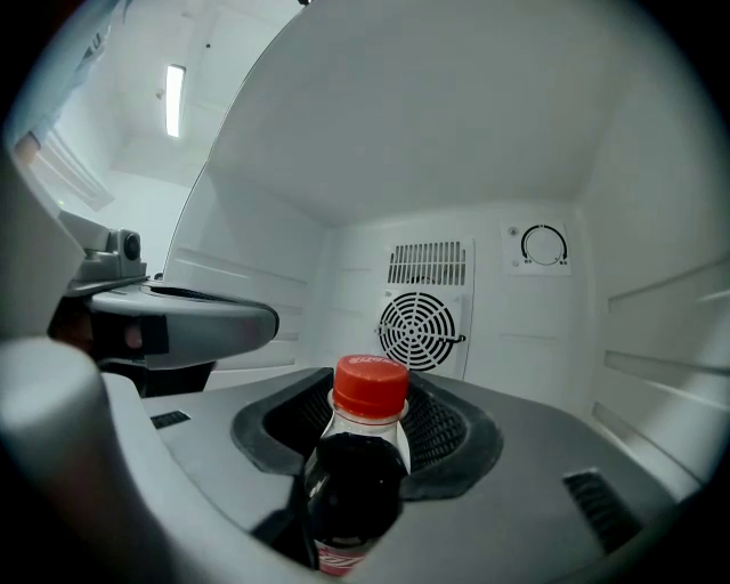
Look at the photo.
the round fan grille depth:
184mm
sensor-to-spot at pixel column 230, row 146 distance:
116mm
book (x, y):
Can't see any book
